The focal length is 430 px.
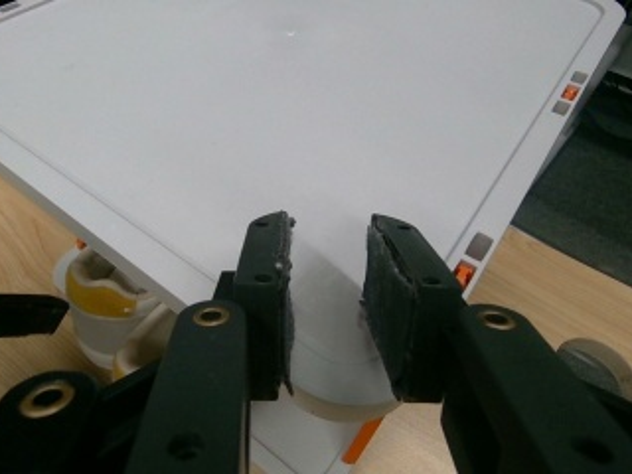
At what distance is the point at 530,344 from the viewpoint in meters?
0.064

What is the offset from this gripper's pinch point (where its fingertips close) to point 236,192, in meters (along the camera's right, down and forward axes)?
(-0.026, -0.020, 0.013)

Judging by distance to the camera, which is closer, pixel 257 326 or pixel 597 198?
pixel 257 326

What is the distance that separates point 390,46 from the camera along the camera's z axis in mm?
192

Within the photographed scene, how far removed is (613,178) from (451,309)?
1.587 metres

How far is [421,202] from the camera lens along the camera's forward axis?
0.128m

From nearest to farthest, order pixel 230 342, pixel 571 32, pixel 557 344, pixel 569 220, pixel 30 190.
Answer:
pixel 230 342 < pixel 30 190 < pixel 571 32 < pixel 557 344 < pixel 569 220

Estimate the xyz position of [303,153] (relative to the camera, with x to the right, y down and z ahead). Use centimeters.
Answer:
(-0.4, -2.7, 13.9)

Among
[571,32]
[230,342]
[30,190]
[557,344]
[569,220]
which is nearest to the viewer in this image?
[230,342]

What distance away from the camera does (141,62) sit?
17.4cm

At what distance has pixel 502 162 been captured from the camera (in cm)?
14.7

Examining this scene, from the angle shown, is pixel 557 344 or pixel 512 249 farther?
pixel 512 249

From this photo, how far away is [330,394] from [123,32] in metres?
0.186

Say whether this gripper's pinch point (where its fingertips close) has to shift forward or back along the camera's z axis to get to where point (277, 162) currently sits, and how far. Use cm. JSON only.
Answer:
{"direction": "forward", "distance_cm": 1.9}

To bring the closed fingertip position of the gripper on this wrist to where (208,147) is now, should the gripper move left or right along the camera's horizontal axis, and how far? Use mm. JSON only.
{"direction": "left", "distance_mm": 36}

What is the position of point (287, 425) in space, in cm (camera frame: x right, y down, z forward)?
(-1.6, 10.6, 24.1)

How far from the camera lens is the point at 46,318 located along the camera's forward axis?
0.224 m

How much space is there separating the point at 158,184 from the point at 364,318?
77 mm

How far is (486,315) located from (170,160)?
0.102 metres

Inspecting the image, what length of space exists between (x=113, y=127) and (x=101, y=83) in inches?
1.21

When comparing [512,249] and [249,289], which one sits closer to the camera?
[249,289]

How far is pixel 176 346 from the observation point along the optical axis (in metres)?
0.061

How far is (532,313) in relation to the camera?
1.011ft

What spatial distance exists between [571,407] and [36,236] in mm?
367

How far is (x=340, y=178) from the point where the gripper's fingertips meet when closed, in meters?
0.034

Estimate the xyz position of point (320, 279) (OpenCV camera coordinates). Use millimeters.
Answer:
(1, 10, 99)

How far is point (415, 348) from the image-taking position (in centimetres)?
7.3
